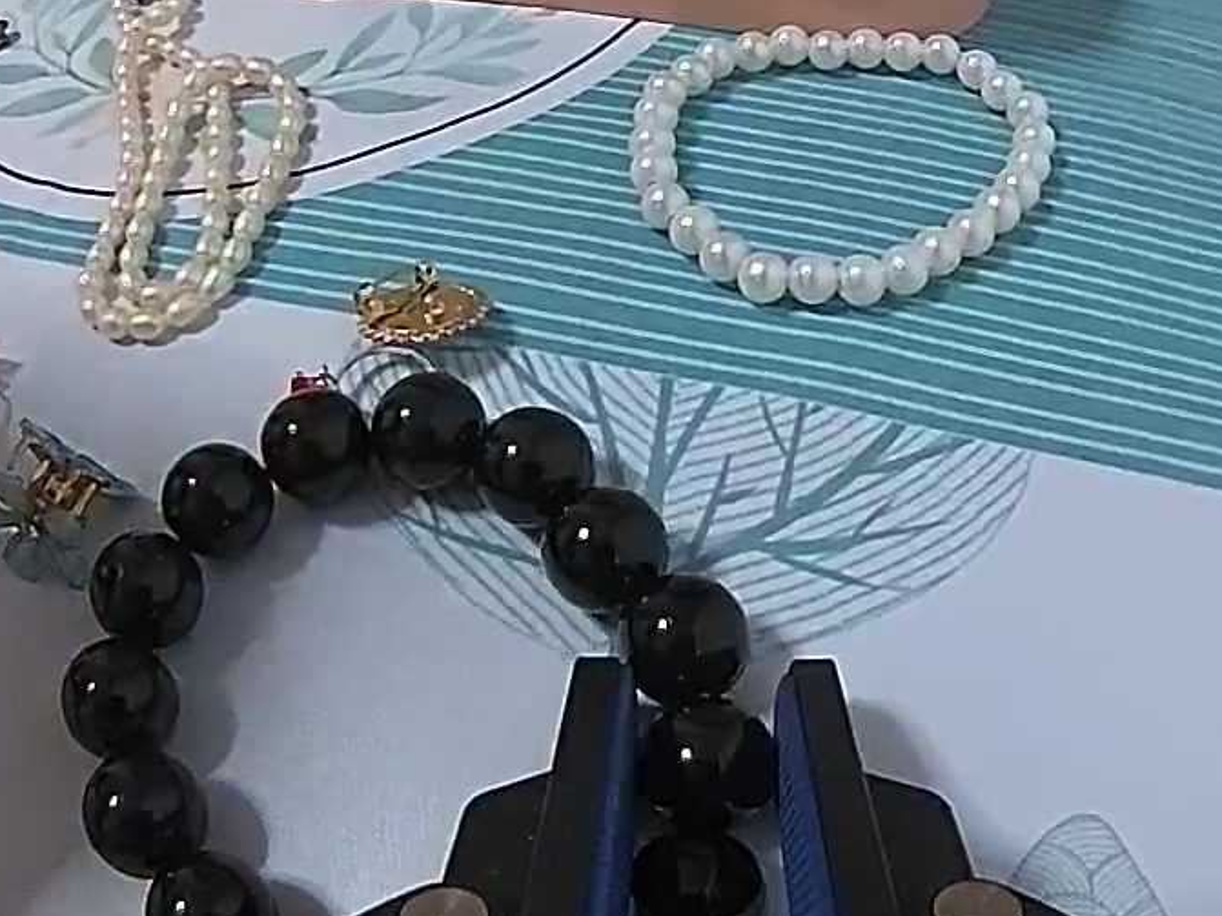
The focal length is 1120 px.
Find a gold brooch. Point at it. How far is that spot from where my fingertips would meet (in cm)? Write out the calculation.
Where the fingertips would meet: pixel (704, 740), depth ≈ 12.9 cm
Gold brooch: pixel (410, 308), depth ≈ 16.5 cm
Ahead = object depth - fingertip depth = 16.5 - 12.9 = 3.6 cm
Right of the fingertips ≈ -4.4 cm
Down from the fingertips ≈ -5.5 cm
Distance = sqrt(ahead^2 + right^2 + down^2) = sqrt(3.6^2 + (-4.4)^2 + (-5.5)^2) = 7.9 cm
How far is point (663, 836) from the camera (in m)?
0.117
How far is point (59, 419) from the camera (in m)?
0.159
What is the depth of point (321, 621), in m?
0.140
